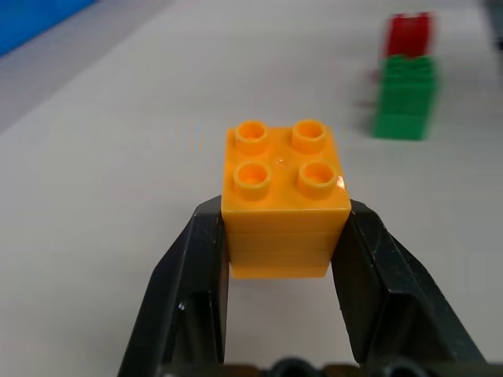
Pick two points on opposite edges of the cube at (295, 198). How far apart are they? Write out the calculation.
Physical size ≈ 3.2 cm
Endpoints: (222, 200), (349, 198)
Size in the image = √((349 - 222)² + (200 - 198)²) = 127 px
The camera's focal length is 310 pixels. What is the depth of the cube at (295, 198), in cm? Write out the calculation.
Distance from the camera = focal length × physical size / size in the image = 310 × 3.2 / 127 = 7.8 cm
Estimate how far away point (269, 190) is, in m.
0.079
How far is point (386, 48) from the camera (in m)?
0.229
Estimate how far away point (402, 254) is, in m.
0.067
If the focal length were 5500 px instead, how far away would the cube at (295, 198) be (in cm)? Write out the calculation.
Distance from the camera = focal length × physical size / size in the image = 5500 × 3.2 / 127 = 138.6 cm
